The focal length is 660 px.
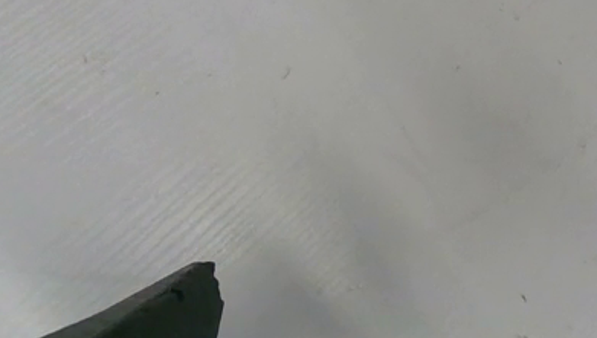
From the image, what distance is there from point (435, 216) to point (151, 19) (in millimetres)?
157

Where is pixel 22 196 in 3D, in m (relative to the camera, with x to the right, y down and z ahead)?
(-0.113, 0.012, 0.298)

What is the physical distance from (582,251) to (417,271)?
8.6 cm

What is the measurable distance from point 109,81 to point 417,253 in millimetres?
157

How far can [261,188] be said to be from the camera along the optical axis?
30.5 cm

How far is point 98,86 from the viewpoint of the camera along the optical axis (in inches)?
12.10

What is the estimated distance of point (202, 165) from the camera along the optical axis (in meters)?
0.305

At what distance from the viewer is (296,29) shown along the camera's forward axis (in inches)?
12.49

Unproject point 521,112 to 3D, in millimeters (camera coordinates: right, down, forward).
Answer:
(112, -29, 319)

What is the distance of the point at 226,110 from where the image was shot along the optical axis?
0.309 meters

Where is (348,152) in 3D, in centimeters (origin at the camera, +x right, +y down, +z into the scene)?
(2.4, -0.8, 31.0)

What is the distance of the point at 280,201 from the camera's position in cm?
30.5

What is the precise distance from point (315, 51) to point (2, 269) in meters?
0.163

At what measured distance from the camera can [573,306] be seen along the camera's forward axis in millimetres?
306

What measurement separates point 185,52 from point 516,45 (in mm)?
161

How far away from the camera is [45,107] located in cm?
30.4

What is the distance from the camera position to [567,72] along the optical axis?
0.324 m

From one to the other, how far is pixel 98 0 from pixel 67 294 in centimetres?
12.8
